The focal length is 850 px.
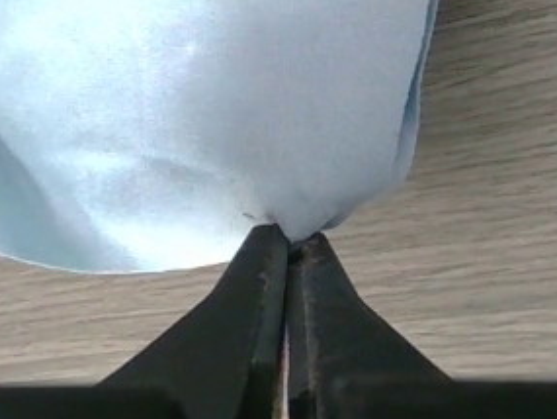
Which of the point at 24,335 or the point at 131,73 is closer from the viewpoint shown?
the point at 131,73

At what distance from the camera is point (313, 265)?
12.3cm

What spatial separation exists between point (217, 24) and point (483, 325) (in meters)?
0.087

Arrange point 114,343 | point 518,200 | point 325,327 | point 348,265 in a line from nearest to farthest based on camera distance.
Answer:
point 325,327
point 518,200
point 348,265
point 114,343

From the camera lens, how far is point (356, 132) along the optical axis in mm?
136

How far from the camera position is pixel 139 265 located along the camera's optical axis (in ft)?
0.550

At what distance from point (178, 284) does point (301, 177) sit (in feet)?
0.222

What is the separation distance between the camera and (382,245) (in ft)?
0.574

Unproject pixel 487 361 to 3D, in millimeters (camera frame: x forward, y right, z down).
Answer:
(183, 45, 32)

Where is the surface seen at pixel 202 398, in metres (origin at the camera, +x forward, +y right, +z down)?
(0.078, -0.007, 0.017)

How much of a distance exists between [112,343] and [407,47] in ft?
0.409

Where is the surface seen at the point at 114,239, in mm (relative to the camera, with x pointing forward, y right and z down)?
(167, -32, 6)

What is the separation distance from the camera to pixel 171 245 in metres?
0.162

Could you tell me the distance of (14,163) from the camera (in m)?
0.166

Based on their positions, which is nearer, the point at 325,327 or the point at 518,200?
the point at 325,327

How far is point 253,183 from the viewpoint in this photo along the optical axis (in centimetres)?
14.7

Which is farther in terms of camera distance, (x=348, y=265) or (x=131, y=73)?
(x=348, y=265)

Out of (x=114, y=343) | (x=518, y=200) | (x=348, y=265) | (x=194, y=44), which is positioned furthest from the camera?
(x=114, y=343)

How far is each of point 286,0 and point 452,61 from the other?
0.116 feet

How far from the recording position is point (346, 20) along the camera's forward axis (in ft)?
0.423

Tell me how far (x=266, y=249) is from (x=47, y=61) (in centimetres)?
5.4

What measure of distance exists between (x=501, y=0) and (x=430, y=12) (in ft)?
0.043

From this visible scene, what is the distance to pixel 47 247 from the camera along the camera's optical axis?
174mm
